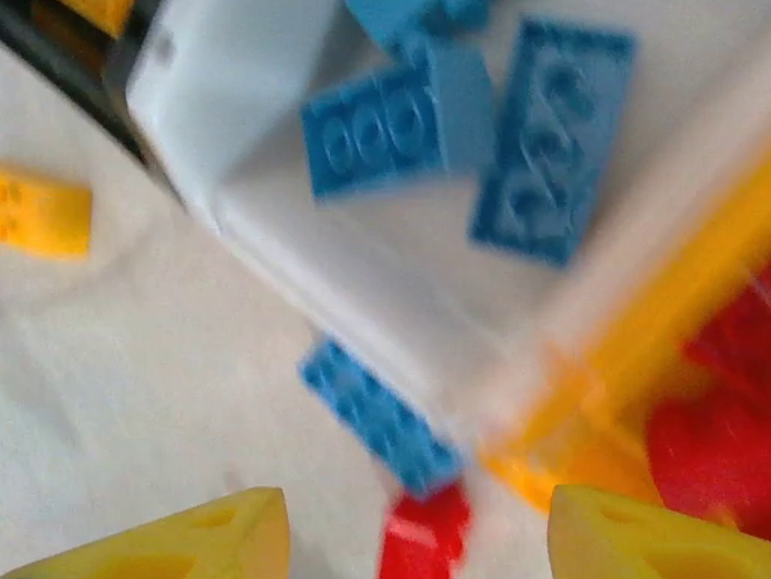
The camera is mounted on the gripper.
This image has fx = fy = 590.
1. With x growing to the right, is centre_x minus the loose yellow-orange flat brick located at x=9, y=209's x less than zero?
no
2. In a 1x2 grid whose cells are indexed by decreasing x, which cell contains the black plastic bin located at x=137, y=38, column 1 or column 0?
column 1
3. If the image were rotated by two quarter turns, would the yellow-orange plastic bin located at x=684, y=309 sit on the left or right?
left
4. Splitting the photo into two halves along a vertical line through the gripper, is the loose yellow-orange flat brick located at x=9, y=209 found in the left or right part?
left
